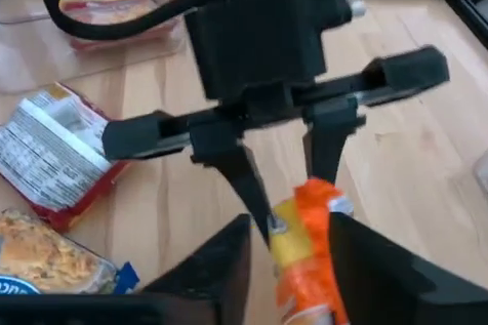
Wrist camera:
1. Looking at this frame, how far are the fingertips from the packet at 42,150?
~25.7 cm
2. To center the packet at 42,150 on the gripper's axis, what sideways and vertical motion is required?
left 19.2 cm, then down 2.7 cm
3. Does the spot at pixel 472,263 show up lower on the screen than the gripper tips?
yes
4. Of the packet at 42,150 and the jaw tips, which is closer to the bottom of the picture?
the jaw tips
